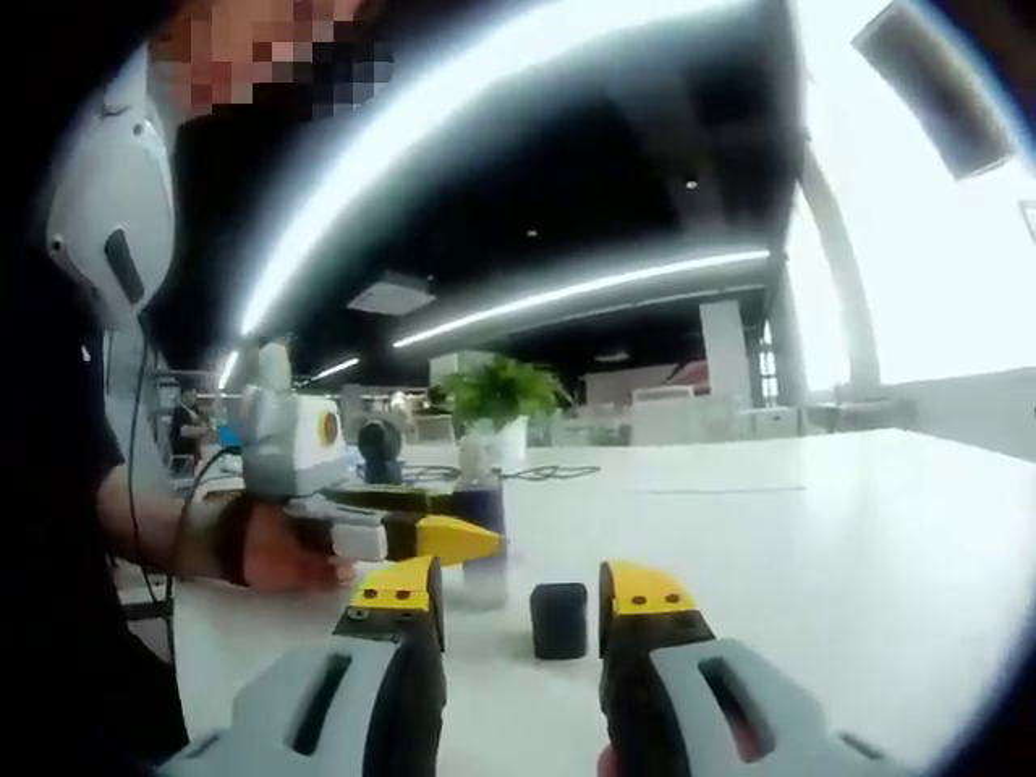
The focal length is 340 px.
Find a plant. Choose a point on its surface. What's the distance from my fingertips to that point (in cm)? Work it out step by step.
Where the fingertips would meet: at (563, 540), depth ≈ 12.8 cm
Plant: at (502, 389), depth ≈ 95.0 cm
Forward = object depth − fingertip depth = 95.0 − 12.8 = 82.2 cm
Right of the fingertips ≈ -9.9 cm
Down from the fingertips ≈ -8.5 cm
Straight-line distance = √(forward² + right² + down²) = √(82.2² + (-9.9)² + (-8.5)²) = 83.2 cm
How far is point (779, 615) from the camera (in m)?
0.13
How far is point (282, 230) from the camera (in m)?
2.26
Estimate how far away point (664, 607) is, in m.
0.07
